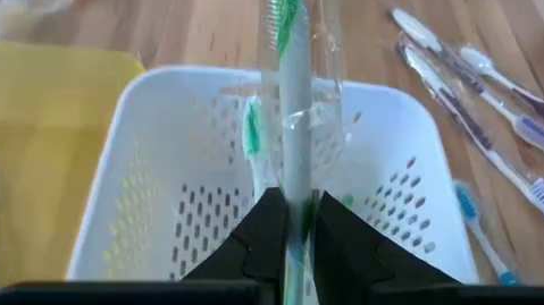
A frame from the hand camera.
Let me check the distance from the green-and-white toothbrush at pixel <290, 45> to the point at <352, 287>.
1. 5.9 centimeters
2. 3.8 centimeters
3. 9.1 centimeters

1.

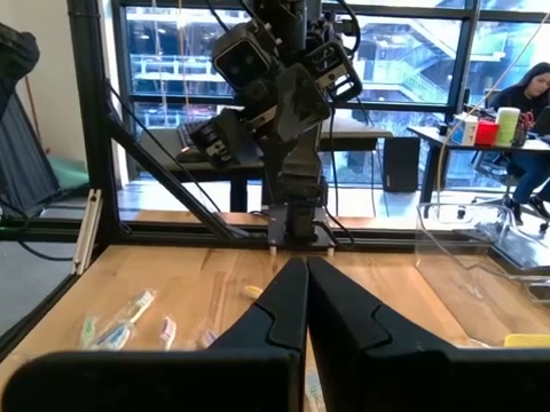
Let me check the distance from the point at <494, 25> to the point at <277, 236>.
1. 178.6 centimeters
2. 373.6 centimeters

2.

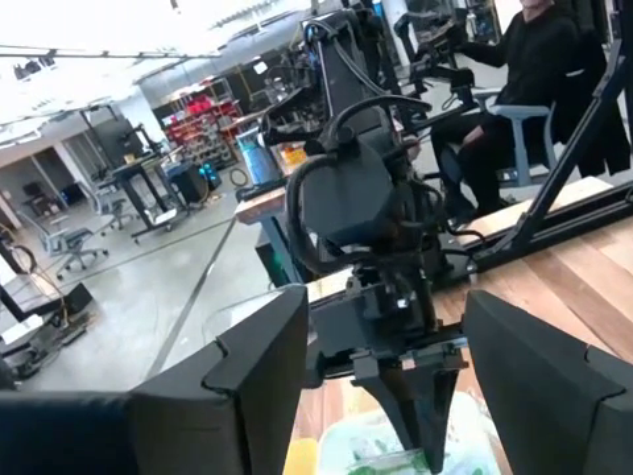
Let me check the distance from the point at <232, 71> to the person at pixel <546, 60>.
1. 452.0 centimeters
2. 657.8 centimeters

1.

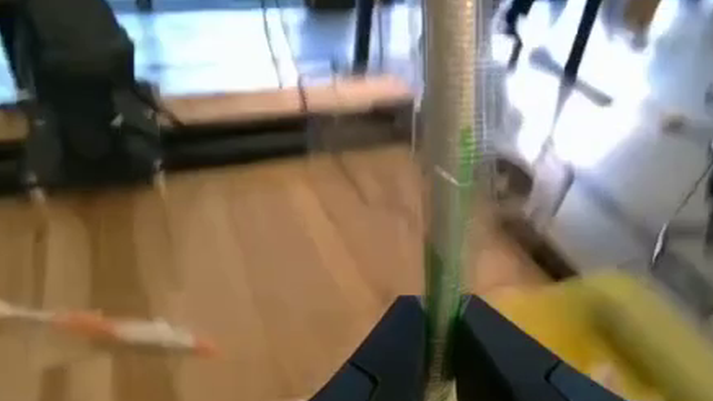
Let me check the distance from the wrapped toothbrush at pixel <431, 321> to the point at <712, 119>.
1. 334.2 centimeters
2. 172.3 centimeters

1.

